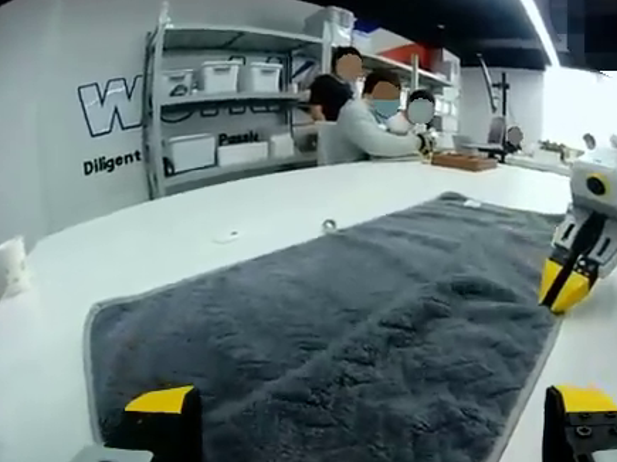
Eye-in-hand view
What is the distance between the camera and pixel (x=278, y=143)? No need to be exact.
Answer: ~274 centimeters.
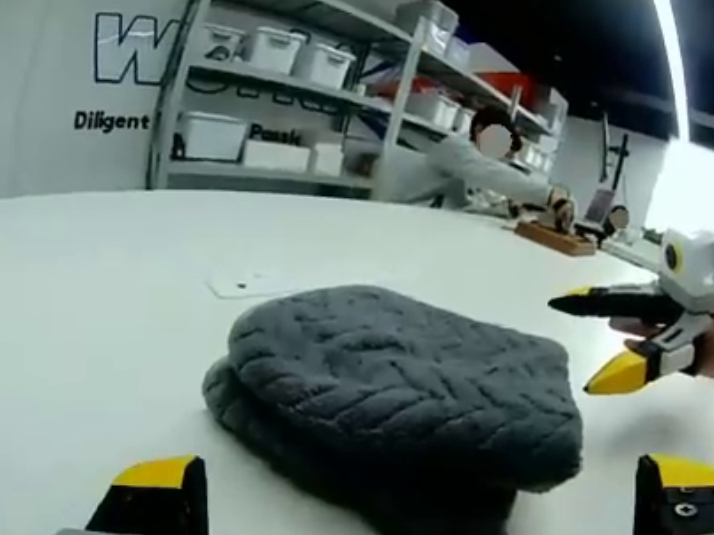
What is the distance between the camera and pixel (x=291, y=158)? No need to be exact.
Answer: ~246 centimeters.
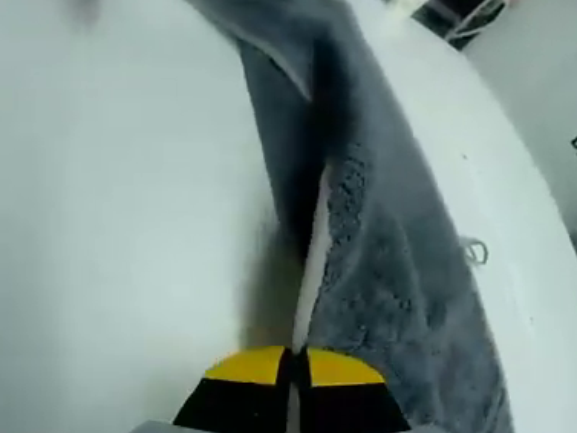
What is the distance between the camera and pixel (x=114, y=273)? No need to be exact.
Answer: ~12 centimeters.
